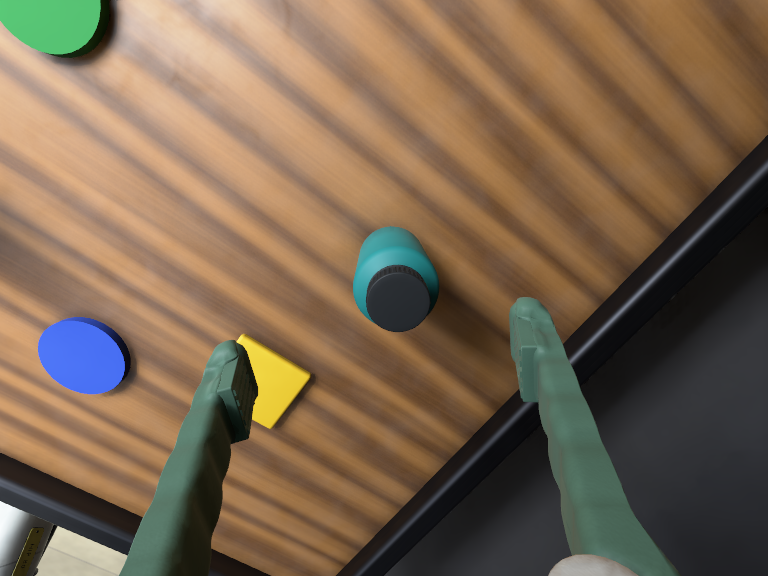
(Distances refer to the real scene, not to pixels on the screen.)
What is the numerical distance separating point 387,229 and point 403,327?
0.12 meters

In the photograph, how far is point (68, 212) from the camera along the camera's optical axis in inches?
13.59

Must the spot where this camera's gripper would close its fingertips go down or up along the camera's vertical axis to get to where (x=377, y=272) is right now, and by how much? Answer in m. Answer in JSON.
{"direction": "up", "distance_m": 0.040}

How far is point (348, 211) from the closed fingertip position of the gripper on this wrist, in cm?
20.6

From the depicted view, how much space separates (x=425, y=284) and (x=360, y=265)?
5.3cm

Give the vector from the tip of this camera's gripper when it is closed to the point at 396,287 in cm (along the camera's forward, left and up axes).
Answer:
(6.2, -1.1, 3.0)

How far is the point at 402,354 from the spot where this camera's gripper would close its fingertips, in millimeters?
232

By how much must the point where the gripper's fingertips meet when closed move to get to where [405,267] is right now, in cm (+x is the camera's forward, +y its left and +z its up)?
(7.7, -1.7, 4.4)

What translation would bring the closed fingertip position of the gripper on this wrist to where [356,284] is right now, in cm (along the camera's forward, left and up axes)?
(8.8, 1.8, 3.2)

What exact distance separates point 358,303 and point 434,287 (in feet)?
0.19

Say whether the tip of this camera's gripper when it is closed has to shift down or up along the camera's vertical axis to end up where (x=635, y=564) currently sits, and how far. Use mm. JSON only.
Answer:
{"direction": "down", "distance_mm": 19}

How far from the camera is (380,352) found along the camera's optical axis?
1.309 ft

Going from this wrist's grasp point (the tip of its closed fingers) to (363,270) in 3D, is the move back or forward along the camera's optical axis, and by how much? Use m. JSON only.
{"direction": "forward", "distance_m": 0.084}

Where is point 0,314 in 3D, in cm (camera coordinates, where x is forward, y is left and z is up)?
(37.7, 40.8, -2.8)

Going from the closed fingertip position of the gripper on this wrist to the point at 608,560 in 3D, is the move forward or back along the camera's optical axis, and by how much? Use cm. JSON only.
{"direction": "back", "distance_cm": 11.4}

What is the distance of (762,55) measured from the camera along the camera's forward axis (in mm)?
312

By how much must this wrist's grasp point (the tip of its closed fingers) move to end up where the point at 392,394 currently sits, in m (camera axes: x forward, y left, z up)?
(0.242, -0.012, -0.096)

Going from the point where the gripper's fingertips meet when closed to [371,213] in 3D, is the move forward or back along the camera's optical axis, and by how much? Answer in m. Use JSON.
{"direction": "forward", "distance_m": 0.176}

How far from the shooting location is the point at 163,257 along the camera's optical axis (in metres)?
0.36

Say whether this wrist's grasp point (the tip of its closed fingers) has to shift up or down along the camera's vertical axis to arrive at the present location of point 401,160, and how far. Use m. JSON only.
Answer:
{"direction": "up", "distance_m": 0.150}
